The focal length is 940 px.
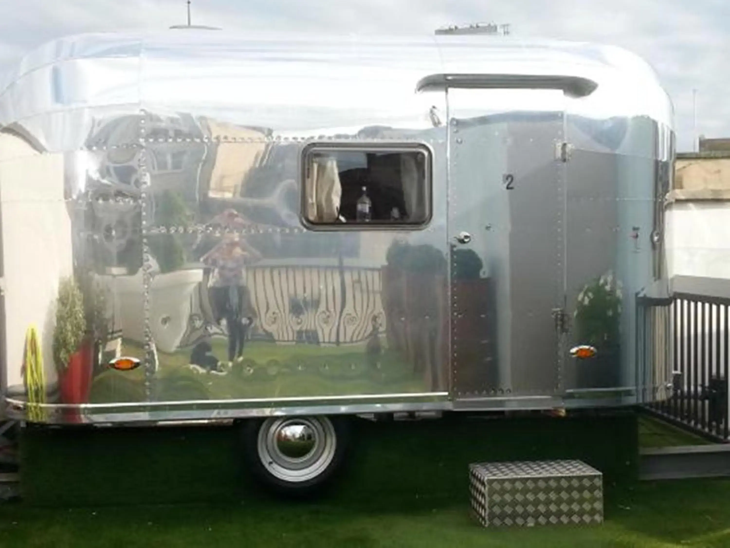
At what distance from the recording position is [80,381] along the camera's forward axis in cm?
541

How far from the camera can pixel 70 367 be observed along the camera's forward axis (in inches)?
213

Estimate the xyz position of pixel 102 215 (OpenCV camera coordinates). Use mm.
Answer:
(-1508, -334, 5414)

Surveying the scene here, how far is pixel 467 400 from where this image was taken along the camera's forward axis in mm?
5719

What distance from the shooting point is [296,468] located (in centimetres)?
600

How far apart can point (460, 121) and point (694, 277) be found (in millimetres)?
4203

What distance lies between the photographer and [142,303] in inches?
214

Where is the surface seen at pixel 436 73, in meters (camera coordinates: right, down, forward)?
(0.43, -1.21, 5.68)

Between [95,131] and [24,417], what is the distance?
5.65 feet

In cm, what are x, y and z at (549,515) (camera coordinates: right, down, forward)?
(109, 143, 559)

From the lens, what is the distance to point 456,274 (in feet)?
18.6

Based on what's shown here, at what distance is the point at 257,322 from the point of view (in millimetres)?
5531

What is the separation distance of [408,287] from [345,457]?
1.20 m

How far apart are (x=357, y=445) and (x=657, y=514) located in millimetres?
1907

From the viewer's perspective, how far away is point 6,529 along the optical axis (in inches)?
219

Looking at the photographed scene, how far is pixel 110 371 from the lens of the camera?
5418mm

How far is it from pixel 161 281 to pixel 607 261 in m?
2.70

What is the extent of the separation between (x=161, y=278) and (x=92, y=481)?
148 centimetres
